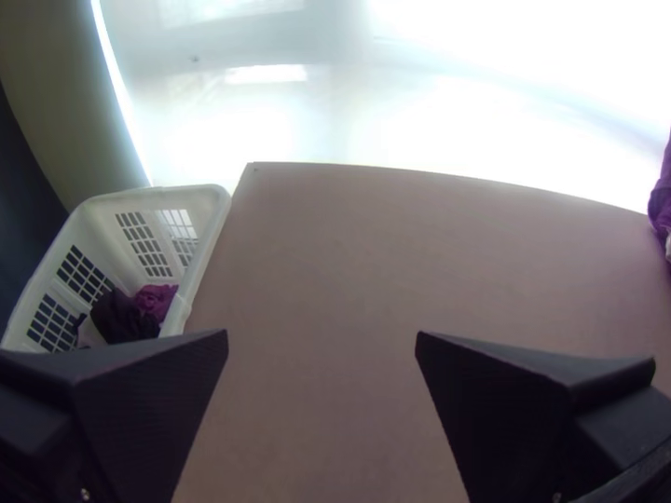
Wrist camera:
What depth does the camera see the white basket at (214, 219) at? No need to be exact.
Roughly 18 inches
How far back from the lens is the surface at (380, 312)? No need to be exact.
Roughly 15 inches
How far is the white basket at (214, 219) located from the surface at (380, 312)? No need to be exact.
Roughly 11 inches
